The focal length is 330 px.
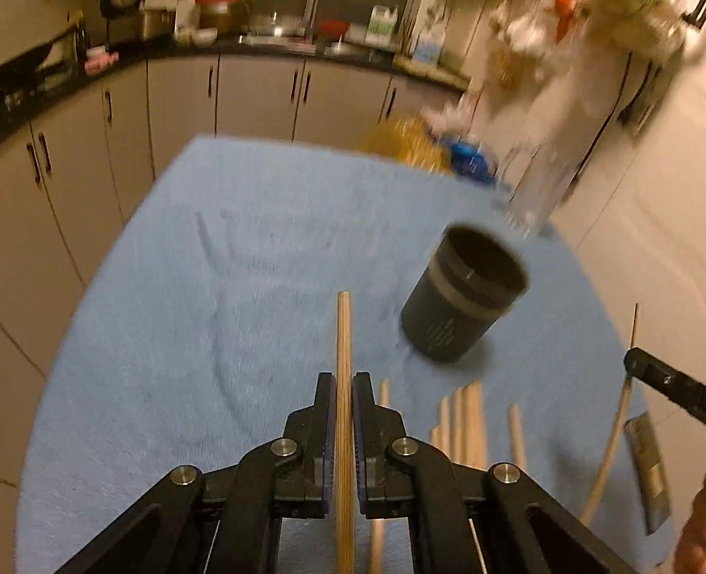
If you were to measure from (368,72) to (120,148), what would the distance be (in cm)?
105.8

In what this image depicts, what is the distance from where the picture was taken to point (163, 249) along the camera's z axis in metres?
0.277

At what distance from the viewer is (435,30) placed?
4.175ft

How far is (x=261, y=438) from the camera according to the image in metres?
0.189

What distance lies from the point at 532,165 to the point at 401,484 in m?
0.533

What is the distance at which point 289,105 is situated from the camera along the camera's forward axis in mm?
1216

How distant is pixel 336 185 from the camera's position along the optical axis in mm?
419

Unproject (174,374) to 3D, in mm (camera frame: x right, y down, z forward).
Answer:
(-127, 62, 201)

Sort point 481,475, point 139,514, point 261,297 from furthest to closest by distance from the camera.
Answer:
point 261,297
point 481,475
point 139,514

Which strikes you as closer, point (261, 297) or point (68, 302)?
point (261, 297)

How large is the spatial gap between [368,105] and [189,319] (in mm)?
1299

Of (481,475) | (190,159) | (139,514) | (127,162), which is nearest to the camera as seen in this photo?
(139,514)

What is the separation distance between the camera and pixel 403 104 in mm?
1233

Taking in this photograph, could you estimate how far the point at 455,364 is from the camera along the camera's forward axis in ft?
0.871

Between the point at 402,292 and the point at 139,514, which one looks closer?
the point at 139,514

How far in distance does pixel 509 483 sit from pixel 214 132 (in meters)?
1.568

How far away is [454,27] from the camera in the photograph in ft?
3.970

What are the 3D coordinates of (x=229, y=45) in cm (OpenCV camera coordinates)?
(-49.4, -99.5, 99.3)

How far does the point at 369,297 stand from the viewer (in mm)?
296

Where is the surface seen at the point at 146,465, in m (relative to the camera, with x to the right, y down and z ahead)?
(-0.130, 0.112, 0.152)

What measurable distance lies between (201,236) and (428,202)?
12.08 inches

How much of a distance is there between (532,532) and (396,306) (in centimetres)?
25.1

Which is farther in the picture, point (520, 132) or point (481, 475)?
point (520, 132)
